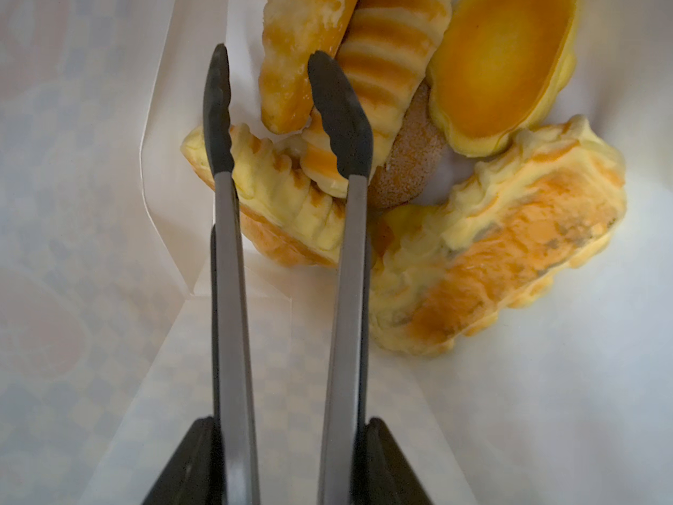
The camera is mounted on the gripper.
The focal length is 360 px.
Question: Where does the fake bread near (507, 237) sit, left or right, with respect to the gripper?
Answer: right

Question: How far must you still advance to be level with the fake bread near (507, 237)?
Answer: 7.1 centimeters

Question: In the wrist image, what vertical offset does the fake bread near (507, 237) have from the end effector's pointing axis?
Answer: 2.0 centimeters up

